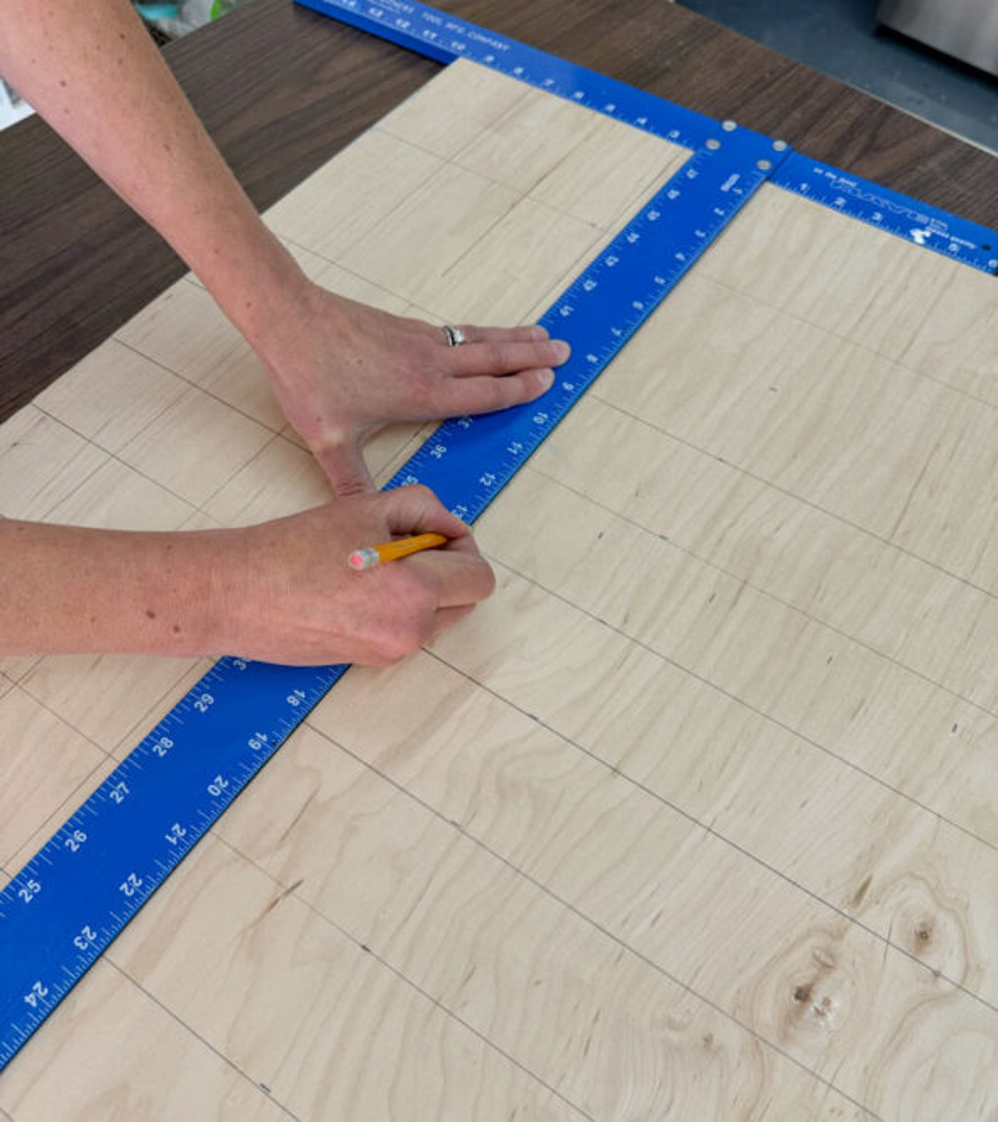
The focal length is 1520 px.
Operator: I want to know how far the yellow pencil is from the camera. No need to be exact.
Robot: Approx. 0.69 m
Operator: Can you measure the yellow pencil at (393, 550) to pixel (848, 616)? No need to be exact.
Robot: Approx. 0.22 m
Operator: is pixel (712, 41) further away than 0.6 m from cam
Robot: Yes
Operator: depth from camera for pixel (848, 616)
No need to be exact.
Robot: Approx. 0.72 m
